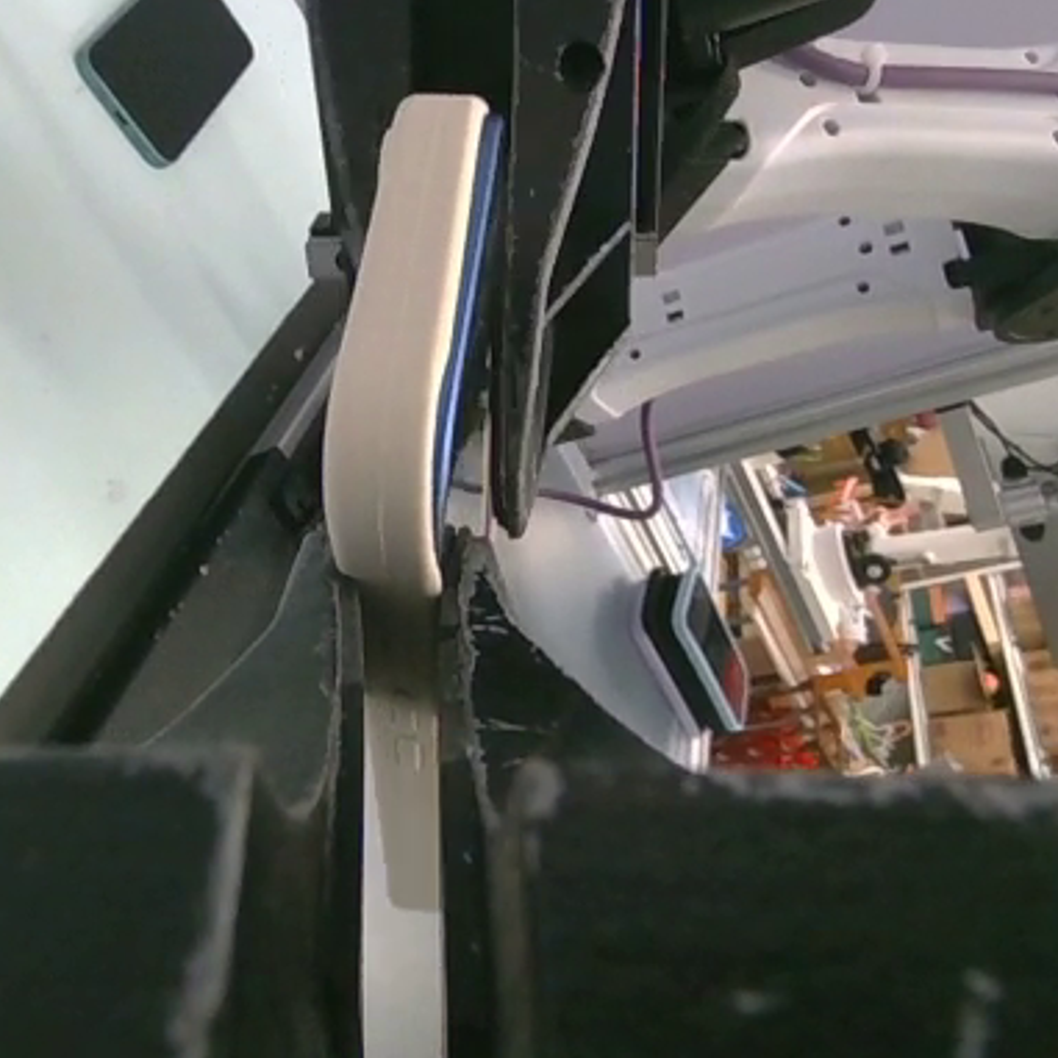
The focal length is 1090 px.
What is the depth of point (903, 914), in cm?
3.1
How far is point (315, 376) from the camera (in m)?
0.646
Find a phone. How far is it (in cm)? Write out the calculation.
Position in the image: (176, 51)
Edges: (121, 11), (217, 108)
Apparent size = sqrt((217 - 121)^2 + (108 - 11)^2) = 136 px
Real size ≈ 7.2 cm
Distance = focal length * real size / apparent size = 1090 * 7.2 / 136 = 57.7 cm
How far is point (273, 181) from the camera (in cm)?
66.5
